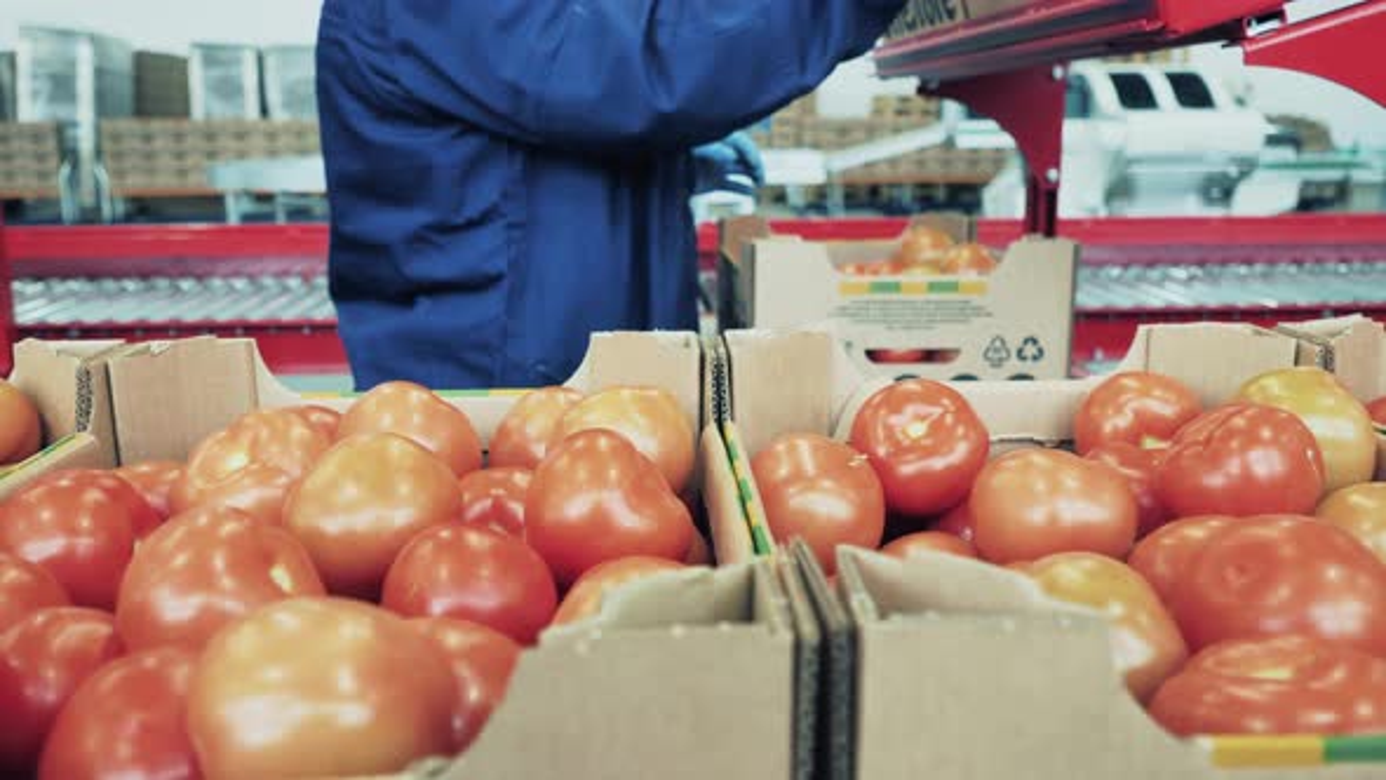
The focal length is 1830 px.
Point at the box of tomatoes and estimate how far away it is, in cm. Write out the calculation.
Location: (907, 294)
Edge pixels: (720, 276), (1072, 313)
Apparent size = √((1072 − 720)² + (313 − 276)²) = 354 px
True size ≈ 38.0 cm
Depth = focal length × true size ÷ apparent size = 1830 × 38.0 ÷ 354 = 196.4 cm
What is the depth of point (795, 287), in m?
1.957
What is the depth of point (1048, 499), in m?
1.193
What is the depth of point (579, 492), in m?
1.154
